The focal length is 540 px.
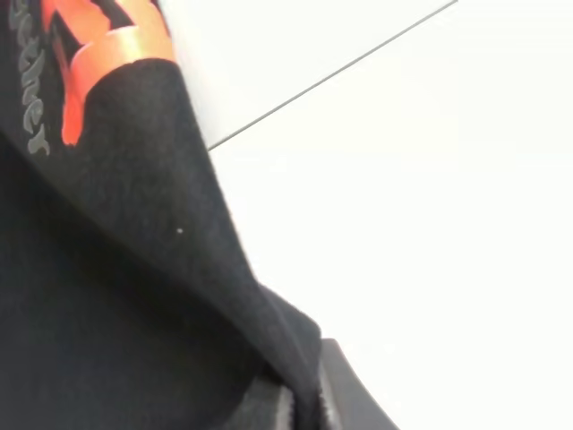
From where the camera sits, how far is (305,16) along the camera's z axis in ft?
1.488

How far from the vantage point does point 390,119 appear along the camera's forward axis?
1.448ft

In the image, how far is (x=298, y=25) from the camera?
45.4 centimetres
